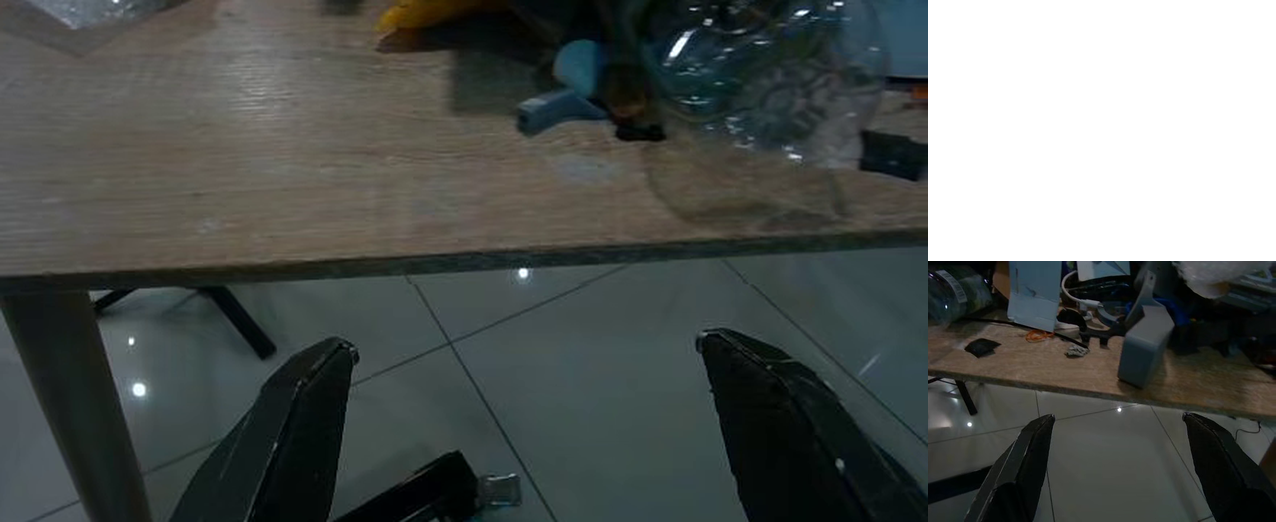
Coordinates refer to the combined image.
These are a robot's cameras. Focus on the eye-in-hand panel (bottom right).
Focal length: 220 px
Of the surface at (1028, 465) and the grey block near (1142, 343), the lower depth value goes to the surface at (1028, 465).
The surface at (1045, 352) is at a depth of twenty-one centimetres.
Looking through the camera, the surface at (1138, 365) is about seventeen centimetres away.
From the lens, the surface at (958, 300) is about twenty centimetres away.
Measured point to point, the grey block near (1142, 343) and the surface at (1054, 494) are eighty centimetres apart.
